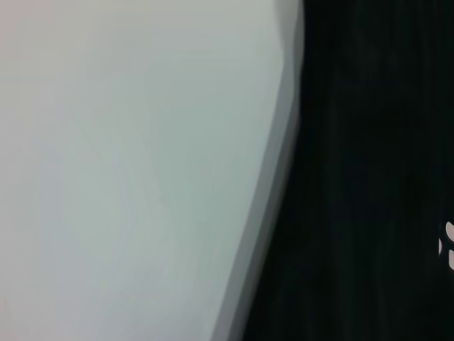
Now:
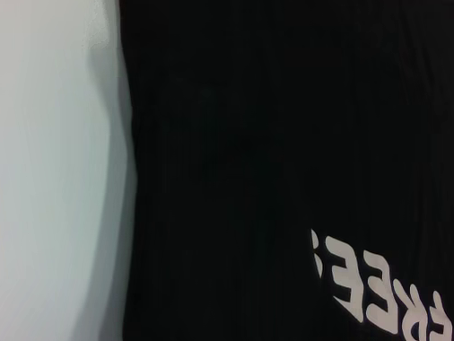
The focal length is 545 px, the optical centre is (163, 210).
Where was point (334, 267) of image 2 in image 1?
[450, 251]
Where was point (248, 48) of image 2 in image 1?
[408, 23]
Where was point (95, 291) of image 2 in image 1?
[253, 205]
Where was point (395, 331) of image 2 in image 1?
out of view
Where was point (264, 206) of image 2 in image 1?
[401, 174]
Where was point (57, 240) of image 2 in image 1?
[230, 151]
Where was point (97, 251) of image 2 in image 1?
[259, 171]
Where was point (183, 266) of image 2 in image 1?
[332, 203]
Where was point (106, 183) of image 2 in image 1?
[273, 113]
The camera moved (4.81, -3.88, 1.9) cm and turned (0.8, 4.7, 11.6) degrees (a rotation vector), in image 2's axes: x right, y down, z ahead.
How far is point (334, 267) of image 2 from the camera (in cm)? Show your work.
Match in image 1: (450, 251)
Lens distortion: small
With the camera's turn undone = (450, 251) rotated by (-0.8, -4.7, -11.6) degrees = (398, 205)
Parallax in x = 398 - 334 = 64 px
Pixels from centre = 398 - 163 = 235 px
Depth = (focal length * move right - pixels from centre * move ahead) / parallax = (545 * 4.81 - 235 * 1.9) / 64 = (2621.45 - 446.5) / 64 = 2174.95 / 64 = 34.0 cm
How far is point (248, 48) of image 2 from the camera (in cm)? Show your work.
Match in image 1: (408, 23)
Lens distortion: small
With the camera's turn undone = (408, 23) rotated by (-0.8, -4.7, -11.6) degrees = (315, -3)
Parallax in x = 315 - 248 = 67 px
Pixels from centre = 315 - 163 = 152 px
Depth = (focal length * move right - pixels from centre * move ahead) / parallax = (545 * 4.81 - 152 * 1.9) / 67 = (2621.45 - 288.8) / 67 = 2332.65 / 67 = 34.8 cm
